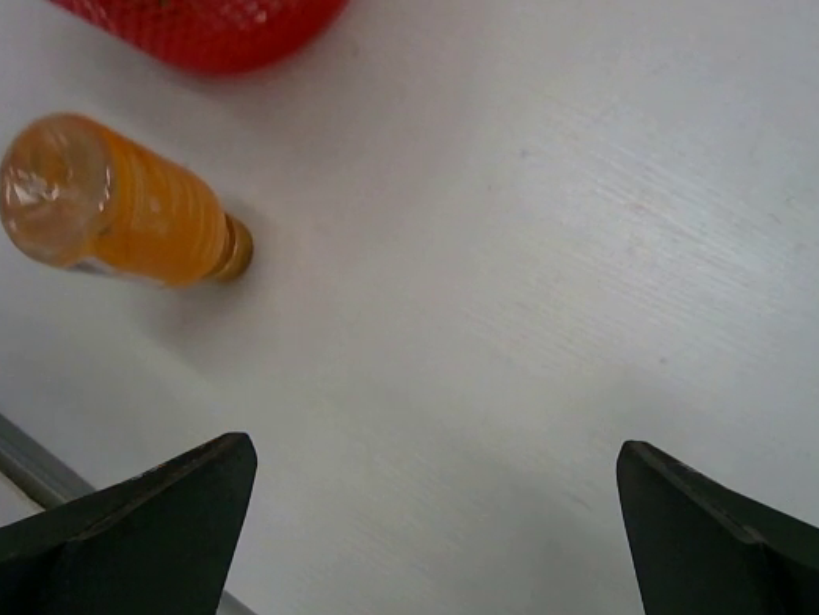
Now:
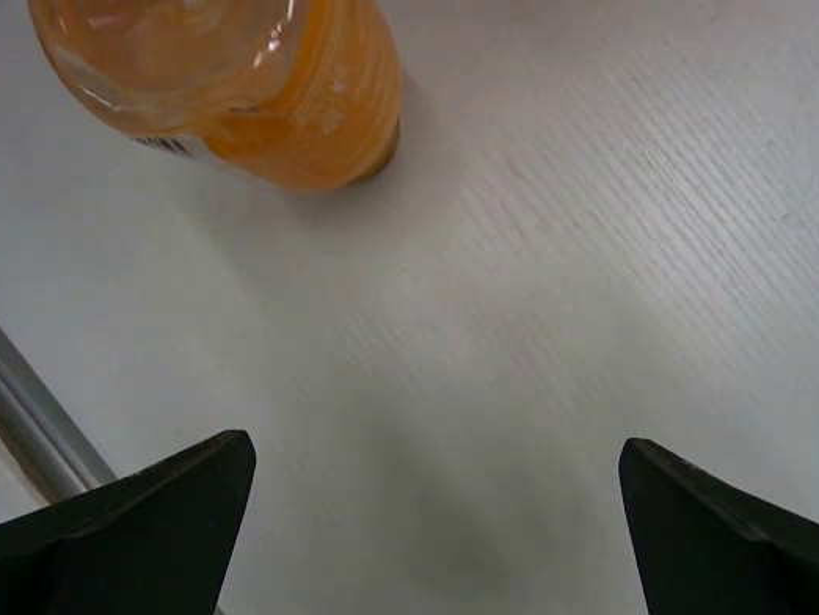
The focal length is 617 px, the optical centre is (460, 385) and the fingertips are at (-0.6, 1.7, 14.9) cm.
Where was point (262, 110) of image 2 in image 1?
[113, 229]
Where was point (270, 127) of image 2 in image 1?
[124, 238]
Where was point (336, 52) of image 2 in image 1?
[144, 190]
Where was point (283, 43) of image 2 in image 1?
[111, 193]
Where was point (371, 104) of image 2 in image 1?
[189, 216]
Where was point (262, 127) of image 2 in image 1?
[120, 239]
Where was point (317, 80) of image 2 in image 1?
[140, 207]
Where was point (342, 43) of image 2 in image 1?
[147, 185]
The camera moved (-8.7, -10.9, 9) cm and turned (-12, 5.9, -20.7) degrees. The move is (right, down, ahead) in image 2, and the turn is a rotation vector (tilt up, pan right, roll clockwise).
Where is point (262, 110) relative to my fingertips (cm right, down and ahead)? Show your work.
Match in image 1: (113, 229)
Lens distortion: small
Without the rotation = (113, 229) rotated by (12, -5.9, 20.7) degrees = (101, -82)
Disparity in y = -82 - 110 = -192 px
Pixels from centre = -82 - 385 = -467 px
Depth = (focal length * move down - pixels from centre * move ahead) / disparity = (617 * (-10.9) - (-467) * 9) / (-192) = (-6725.3 - (-4203)) / (-192) = -2522.3 / (-192) = 13.1 cm
Right of the camera = (x - centre x) * depth / focal length = (262 - 460) * 13.1 / 617 = -4.2 cm
Down from the camera = (y - centre y) * depth / focal length = (110 - 385) * 13.1 / 617 = -5.8 cm
From the fingertips = (right, down, depth) - fingertips = (-4.2, -5.8, 13.1) - (-0.6, 1.7, 14.9) = (-3.6, -7.5, -1.8) cm
If I closed now, would that point be between the fingertips? no
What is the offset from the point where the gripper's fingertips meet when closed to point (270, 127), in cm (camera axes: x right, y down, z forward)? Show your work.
Match in image 1: (124, 238)
Lens distortion: small
Without the rotation = (124, 238) rotated by (12, -5.9, 20.7) degrees = (111, -66)
Disparity in y = -66 - 127 = -193 px
Pixels from centre = -66 - 385 = -451 px
Depth = (focal length * move down - pixels from centre * move ahead) / disparity = (617 * (-10.9) - (-451) * 9) / (-193) = (-6725.3 - (-4059)) / (-193) = -2666.3 / (-193) = 13.8 cm
Right of the camera = (x - centre x) * depth / focal length = (270 - 460) * 13.8 / 617 = -4.2 cm
Down from the camera = (y - centre y) * depth / focal length = (127 - 385) * 13.8 / 617 = -5.8 cm
From the fingertips = (right, down, depth) - fingertips = (-4.2, -5.8, 13.8) - (-0.6, 1.7, 14.9) = (-3.6, -7.5, -1.1) cm
If I closed now, would that point be between the fingertips? no
